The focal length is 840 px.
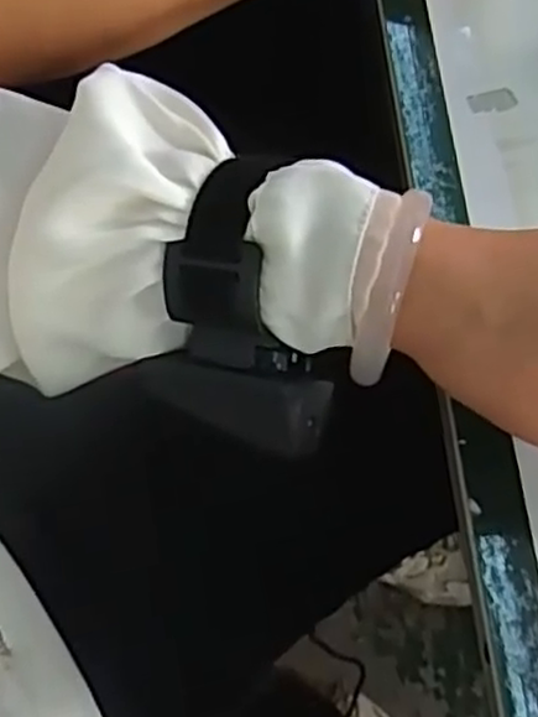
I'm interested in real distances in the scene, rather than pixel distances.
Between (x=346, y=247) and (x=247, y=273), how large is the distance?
0.035 metres

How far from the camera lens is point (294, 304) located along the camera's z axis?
0.276m

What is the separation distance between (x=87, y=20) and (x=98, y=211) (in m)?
0.144

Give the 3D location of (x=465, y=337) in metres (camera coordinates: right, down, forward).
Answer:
(0.064, -0.007, 0.268)

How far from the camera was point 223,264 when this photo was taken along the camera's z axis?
28.1cm

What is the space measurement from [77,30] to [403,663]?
0.812 meters

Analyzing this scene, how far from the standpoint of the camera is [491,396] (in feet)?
0.884

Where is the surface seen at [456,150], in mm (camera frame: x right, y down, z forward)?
(90, -99, 386)

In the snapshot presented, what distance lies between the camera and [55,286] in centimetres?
28.7

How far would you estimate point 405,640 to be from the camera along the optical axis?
3.254ft

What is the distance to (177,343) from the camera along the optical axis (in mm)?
333

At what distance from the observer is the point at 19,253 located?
28.1 cm

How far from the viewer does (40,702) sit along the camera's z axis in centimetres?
29.9

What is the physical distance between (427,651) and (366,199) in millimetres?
819

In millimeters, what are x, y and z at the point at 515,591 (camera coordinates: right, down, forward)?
(88, 81, 306)

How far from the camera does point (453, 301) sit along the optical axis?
0.880ft
